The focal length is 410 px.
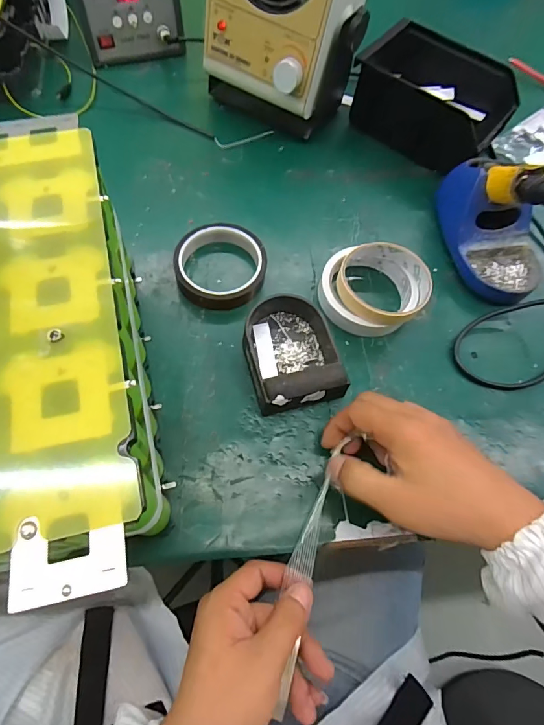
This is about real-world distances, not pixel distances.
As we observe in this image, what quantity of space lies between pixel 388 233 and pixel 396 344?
13.4 cm

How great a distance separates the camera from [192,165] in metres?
0.48

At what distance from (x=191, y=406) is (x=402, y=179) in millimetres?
362

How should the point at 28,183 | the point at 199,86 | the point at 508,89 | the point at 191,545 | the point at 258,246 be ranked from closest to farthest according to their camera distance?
the point at 28,183 < the point at 191,545 < the point at 258,246 < the point at 508,89 < the point at 199,86

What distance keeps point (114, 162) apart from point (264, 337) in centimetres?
28.3

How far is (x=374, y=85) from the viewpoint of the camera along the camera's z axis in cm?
47.5

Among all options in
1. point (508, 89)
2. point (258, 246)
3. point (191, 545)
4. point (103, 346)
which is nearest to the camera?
point (103, 346)

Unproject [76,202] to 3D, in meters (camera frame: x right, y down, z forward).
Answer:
(-0.132, -0.108, 0.265)

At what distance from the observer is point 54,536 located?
183mm

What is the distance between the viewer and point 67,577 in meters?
0.18

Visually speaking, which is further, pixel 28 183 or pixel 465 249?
pixel 465 249

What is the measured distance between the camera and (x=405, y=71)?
1.725ft

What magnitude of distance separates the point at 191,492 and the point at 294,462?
8.8 centimetres

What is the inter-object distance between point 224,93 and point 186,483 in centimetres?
47.6

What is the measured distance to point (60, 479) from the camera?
7.70 inches

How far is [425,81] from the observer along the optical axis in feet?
1.72

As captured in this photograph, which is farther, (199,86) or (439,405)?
(199,86)

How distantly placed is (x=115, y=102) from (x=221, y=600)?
1.880 feet

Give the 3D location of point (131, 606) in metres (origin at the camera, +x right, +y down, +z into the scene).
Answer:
(-0.166, 0.287, 0.476)

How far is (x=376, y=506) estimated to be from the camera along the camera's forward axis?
0.947 feet

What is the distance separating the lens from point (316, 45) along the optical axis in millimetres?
407

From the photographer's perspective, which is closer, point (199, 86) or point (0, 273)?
point (0, 273)

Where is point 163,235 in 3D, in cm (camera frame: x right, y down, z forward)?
(-11.9, -13.8, 43.6)
